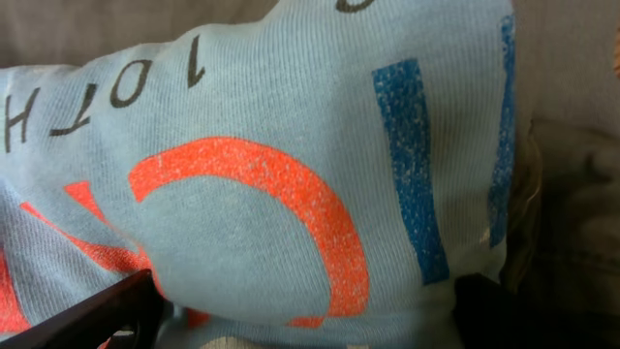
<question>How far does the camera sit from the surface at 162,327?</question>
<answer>It's roughly 0.090 meters from the lens.</answer>
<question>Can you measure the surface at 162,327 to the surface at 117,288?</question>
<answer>That's roughly 0.021 meters.</answer>
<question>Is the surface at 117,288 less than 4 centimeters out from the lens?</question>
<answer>nope</answer>
